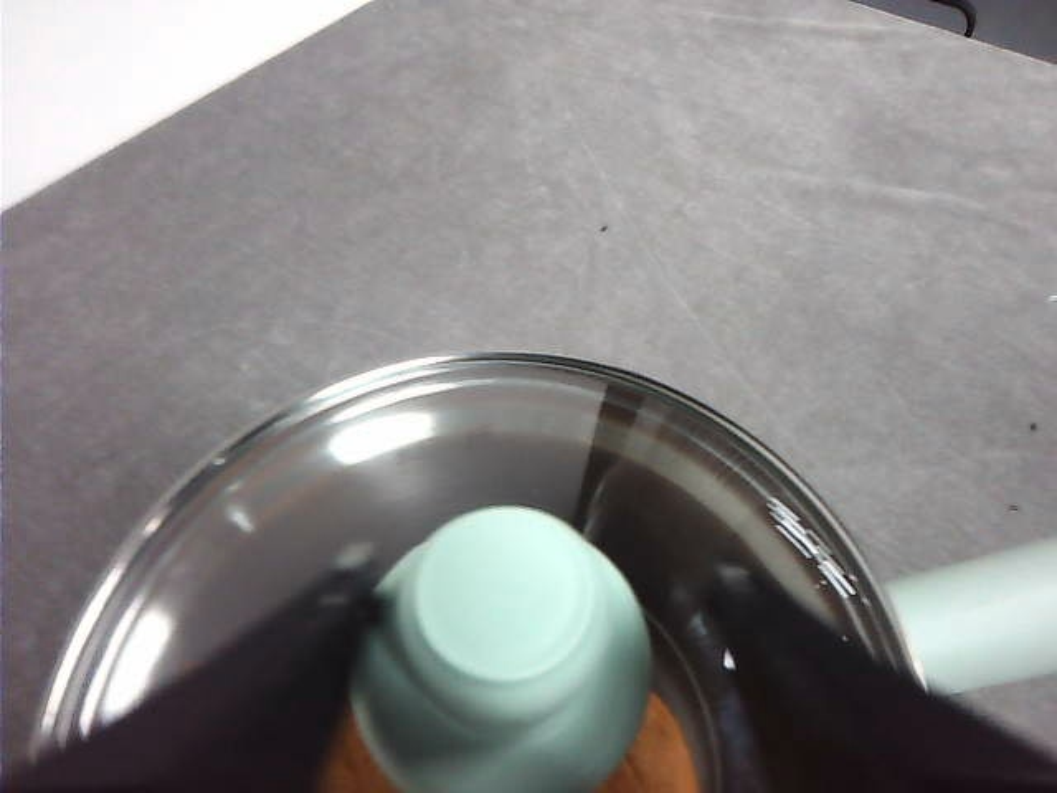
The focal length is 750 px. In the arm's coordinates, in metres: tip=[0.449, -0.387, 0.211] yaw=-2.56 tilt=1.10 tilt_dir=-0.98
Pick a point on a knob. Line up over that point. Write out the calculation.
Knob: pixel (504, 636)
Where the gripper would land: (547, 577)
Error right in the image: about -0.005 m
Error up in the image: about -0.017 m
Image right, in the arm's axes = (cos(yaw), sin(yaw)) = (cos(-2.56), sin(-2.56)) = (-0.836, -0.549)
Image up, in the arm's axes = (-sin(yaw), cos(yaw)) = (0.549, -0.836)
Move = error right * image right + error up * image up = -0.005 * (-0.836, -0.549) + (-0.017) * (0.549, -0.836) = (-0.005, 0.017) m
New position = tip + move = (0.449, -0.387) + (-0.005, 0.017) = (0.444, -0.370) m
Length of the move = sqrt((-0.005)^2 + 0.017^2) = 0.018 m
Lined up to begin with (within 0.02 m)? 0.018 < 0.02, so yes
